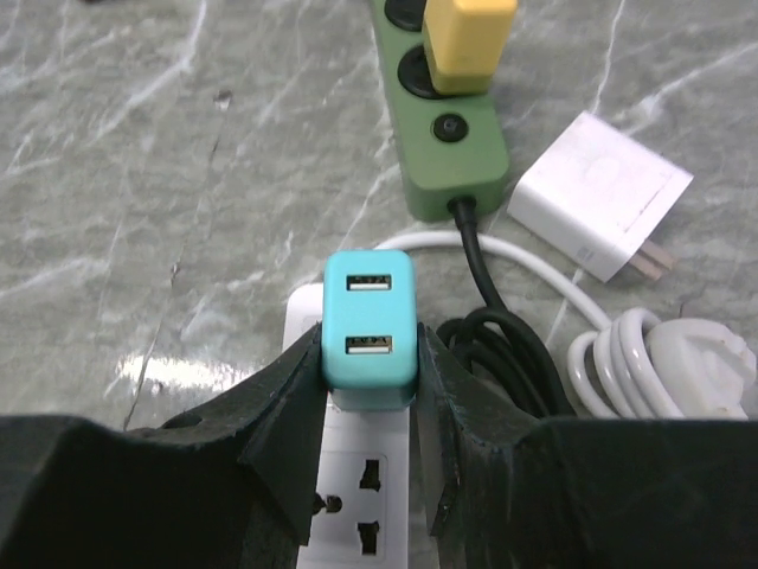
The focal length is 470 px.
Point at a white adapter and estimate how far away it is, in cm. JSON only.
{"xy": [599, 196], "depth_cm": 19.4}
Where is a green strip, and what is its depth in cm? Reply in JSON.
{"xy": [450, 142], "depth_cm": 21.1}
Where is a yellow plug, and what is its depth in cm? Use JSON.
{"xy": [468, 42], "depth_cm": 18.9}
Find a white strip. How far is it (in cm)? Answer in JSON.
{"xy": [357, 491], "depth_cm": 15.7}
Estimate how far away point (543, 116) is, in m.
0.248
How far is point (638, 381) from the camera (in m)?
0.158
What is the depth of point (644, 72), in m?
0.255
